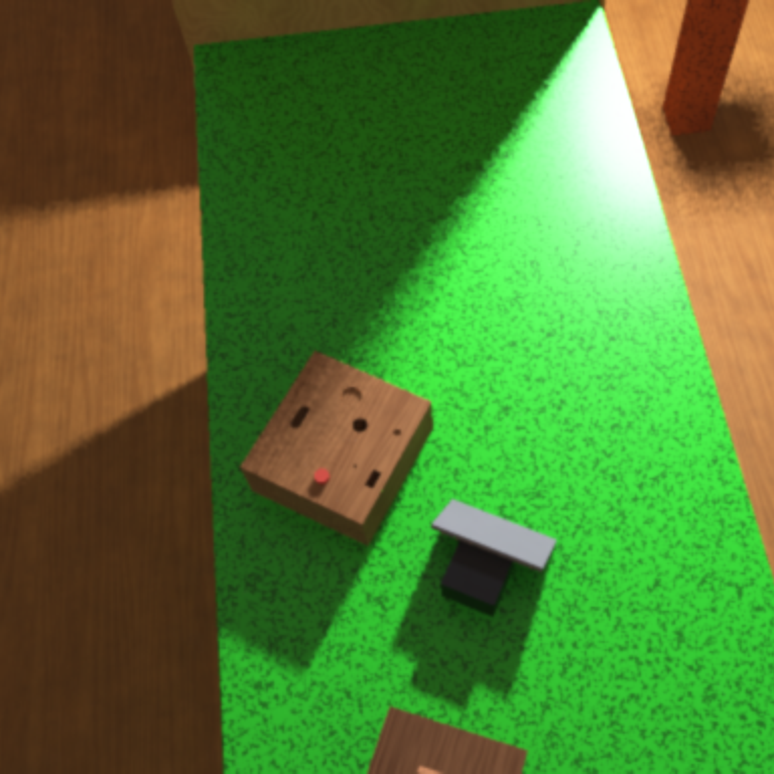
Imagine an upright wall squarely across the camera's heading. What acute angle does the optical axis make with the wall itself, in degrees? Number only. 28
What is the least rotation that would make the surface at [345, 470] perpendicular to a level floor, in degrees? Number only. 90
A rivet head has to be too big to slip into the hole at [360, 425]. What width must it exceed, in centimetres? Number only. 2
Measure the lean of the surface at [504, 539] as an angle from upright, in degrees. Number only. 45
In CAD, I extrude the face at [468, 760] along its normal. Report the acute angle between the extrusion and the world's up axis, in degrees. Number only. 0
